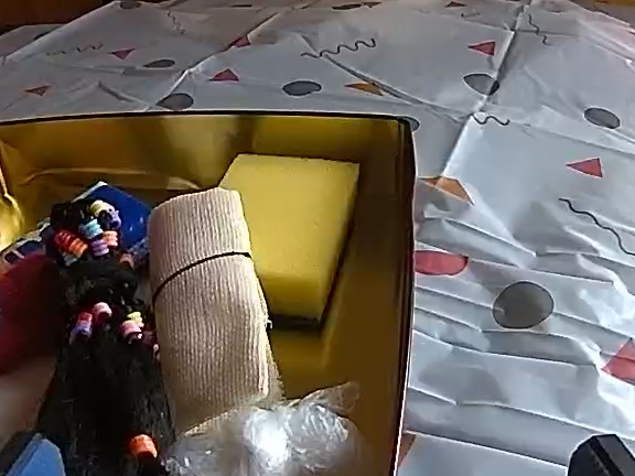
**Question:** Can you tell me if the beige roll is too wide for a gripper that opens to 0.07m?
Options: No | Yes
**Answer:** No

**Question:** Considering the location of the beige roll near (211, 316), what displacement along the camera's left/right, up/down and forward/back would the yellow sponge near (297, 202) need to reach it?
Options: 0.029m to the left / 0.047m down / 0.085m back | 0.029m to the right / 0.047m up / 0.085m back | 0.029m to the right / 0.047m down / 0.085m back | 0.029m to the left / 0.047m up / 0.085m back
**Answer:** 0.029m to the left / 0.047m down / 0.085m back

